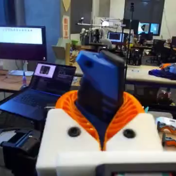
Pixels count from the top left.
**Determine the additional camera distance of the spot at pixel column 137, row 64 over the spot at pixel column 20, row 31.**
1.25 m.

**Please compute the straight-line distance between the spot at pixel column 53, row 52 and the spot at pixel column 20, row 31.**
0.66 m.

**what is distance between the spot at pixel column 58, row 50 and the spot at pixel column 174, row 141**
2.01 m.

